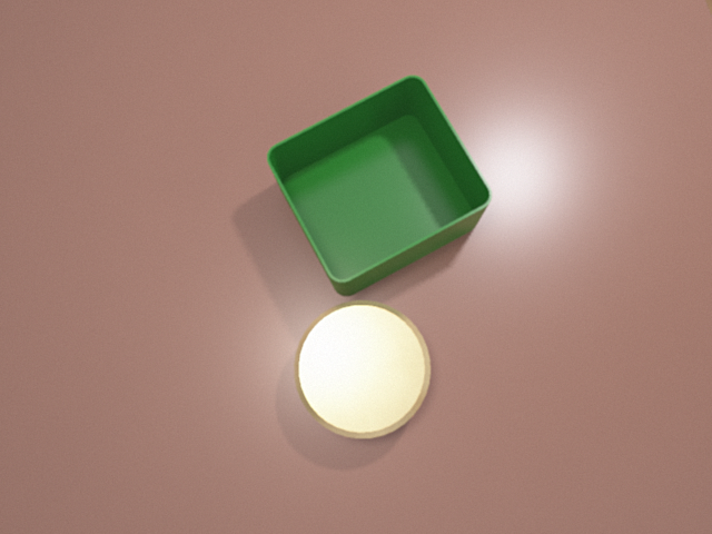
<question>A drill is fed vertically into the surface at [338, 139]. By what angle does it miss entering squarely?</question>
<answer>around 90 deg</answer>
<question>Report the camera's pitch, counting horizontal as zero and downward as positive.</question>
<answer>around 79 deg</answer>
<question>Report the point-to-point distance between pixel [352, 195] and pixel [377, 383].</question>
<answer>around 136 millimetres</answer>
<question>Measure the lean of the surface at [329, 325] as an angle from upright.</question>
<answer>around 90 deg</answer>
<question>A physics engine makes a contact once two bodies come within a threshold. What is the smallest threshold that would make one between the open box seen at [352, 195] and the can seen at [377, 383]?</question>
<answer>around 8 millimetres</answer>
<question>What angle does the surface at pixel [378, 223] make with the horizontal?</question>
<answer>around 0 deg</answer>
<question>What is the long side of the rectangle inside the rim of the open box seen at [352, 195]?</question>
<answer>around 109 millimetres</answer>
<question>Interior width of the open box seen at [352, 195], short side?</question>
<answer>around 95 millimetres</answer>
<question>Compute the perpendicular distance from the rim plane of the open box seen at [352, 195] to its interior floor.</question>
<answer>around 56 millimetres</answer>
